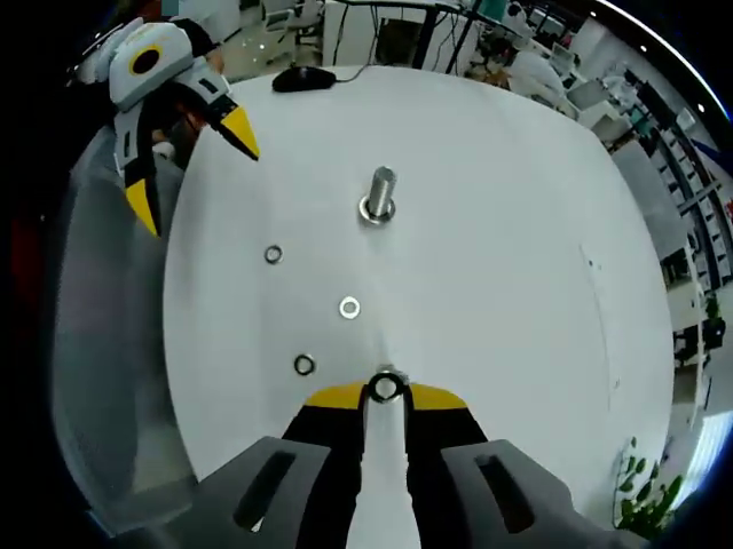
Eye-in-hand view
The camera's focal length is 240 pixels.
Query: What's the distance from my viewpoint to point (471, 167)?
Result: Roughly 0.288 m.
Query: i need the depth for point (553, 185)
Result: 0.315 m.
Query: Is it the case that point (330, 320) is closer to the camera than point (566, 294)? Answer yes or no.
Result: Yes.
